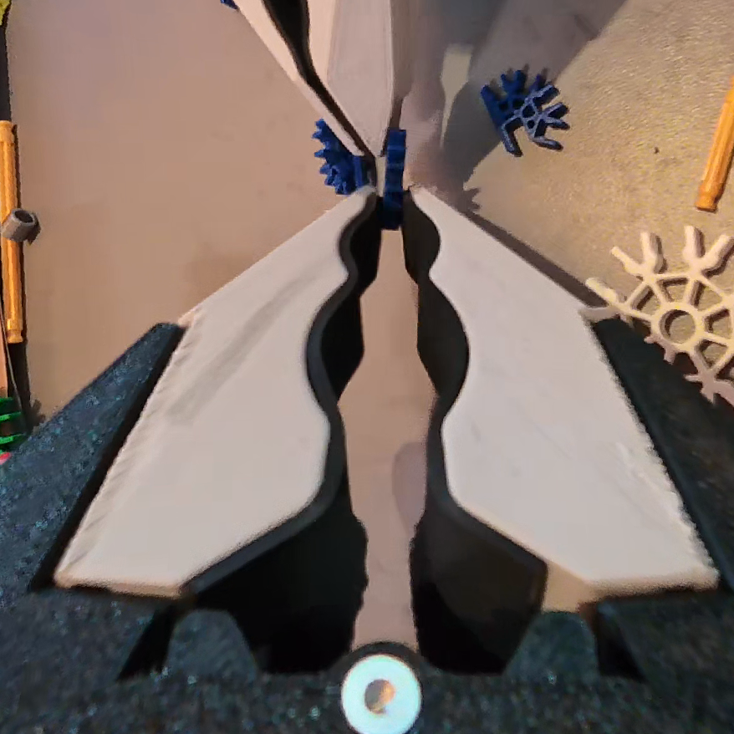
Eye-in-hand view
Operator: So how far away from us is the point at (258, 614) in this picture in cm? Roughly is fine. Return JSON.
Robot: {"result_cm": 7}
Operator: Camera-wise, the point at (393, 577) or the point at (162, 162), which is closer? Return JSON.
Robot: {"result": "point at (393, 577)"}
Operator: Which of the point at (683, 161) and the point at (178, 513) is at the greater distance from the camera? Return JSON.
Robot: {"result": "point at (683, 161)"}
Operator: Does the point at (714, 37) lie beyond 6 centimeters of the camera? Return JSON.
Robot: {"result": true}
